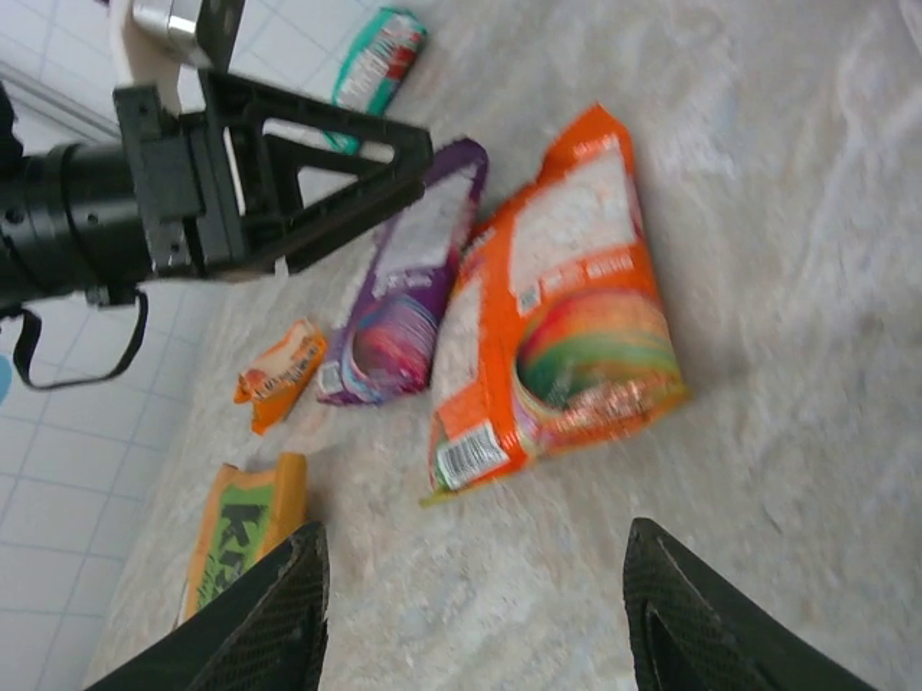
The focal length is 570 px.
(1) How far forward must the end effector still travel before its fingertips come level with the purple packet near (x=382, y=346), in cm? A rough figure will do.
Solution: about 20 centimeters
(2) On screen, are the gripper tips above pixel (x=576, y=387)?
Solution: no
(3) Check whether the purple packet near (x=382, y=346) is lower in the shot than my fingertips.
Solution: no
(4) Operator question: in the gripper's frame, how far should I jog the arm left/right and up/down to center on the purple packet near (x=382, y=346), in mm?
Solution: left by 49 millimeters, down by 59 millimeters
